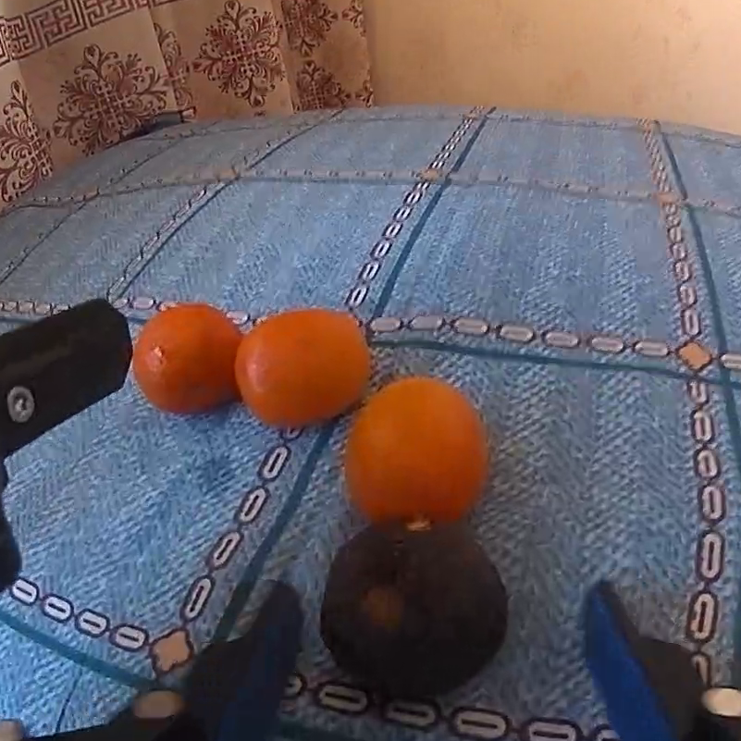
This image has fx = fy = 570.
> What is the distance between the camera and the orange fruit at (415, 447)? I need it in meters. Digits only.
0.13
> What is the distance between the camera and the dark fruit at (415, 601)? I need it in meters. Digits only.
0.11
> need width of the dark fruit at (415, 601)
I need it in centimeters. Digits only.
4
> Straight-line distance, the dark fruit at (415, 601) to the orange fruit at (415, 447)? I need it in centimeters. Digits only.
4
